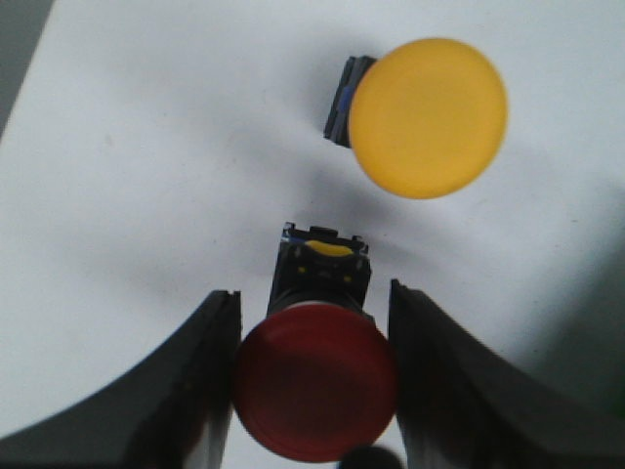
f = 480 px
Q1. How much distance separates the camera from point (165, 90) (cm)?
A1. 18 centimeters

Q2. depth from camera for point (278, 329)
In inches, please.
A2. 4 inches

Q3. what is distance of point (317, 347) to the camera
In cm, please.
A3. 10 centimeters

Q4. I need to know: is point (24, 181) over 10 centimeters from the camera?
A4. Yes

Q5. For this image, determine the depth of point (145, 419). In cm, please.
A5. 7 centimeters

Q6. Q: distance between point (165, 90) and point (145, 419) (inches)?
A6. 6 inches

